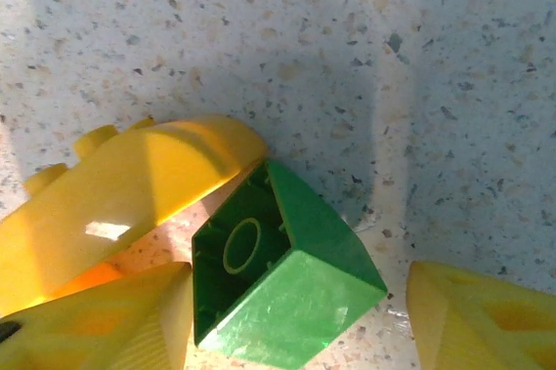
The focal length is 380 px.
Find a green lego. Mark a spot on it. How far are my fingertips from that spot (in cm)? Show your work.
Where the fingertips would meet: at (300, 281), depth ≈ 9.3 cm
Green lego: at (285, 276), depth ≈ 7.0 cm
Forward = object depth - fingertip depth = 7.0 - 9.3 = -2.3 cm
Right of the fingertips ≈ -0.3 cm
Down from the fingertips ≈ -0.9 cm
Straight-line distance = √(forward² + right² + down²) = √((-2.3)² + (-0.3)² + (-0.9)²) = 2.5 cm
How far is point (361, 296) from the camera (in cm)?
7.7
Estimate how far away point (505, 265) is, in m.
0.094
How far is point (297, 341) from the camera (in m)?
0.079
